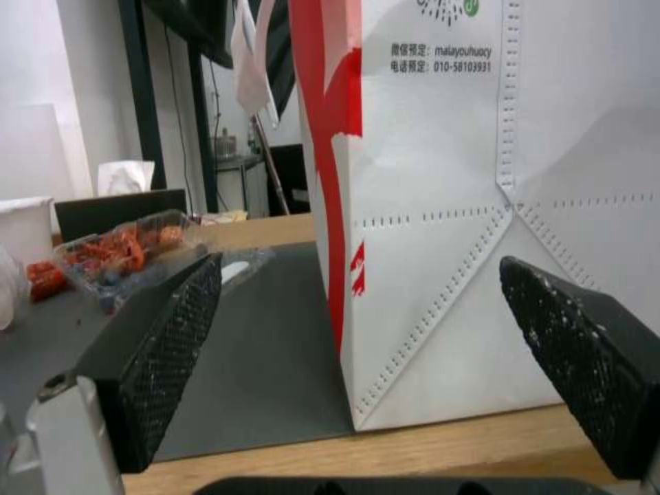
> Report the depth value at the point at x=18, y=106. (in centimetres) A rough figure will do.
Somewhere near 69 centimetres.
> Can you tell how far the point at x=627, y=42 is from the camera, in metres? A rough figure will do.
Its depth is about 0.16 metres.
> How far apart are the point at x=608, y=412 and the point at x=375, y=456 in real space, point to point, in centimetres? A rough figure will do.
About 12 centimetres.
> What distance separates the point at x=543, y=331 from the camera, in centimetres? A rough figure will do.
Around 10 centimetres.
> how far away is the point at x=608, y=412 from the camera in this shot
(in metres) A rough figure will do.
0.08 metres, roughly.
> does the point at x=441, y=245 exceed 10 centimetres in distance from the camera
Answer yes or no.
yes
